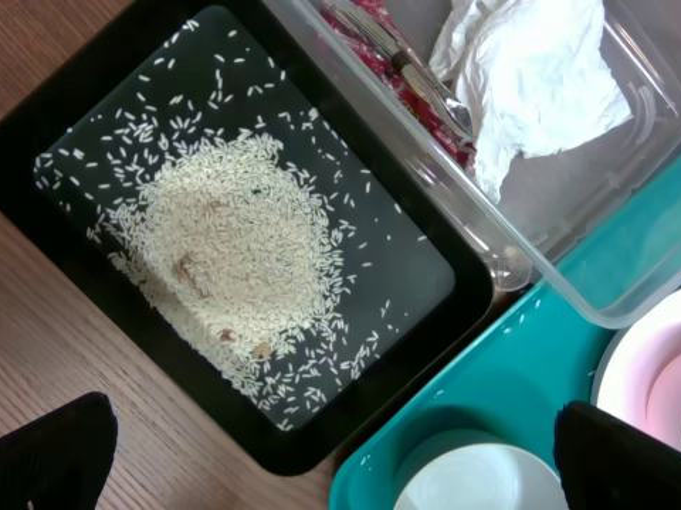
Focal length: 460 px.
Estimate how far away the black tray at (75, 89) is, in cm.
28.4
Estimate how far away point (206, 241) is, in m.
0.305
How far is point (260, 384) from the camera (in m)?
0.320
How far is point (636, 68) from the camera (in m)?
0.321
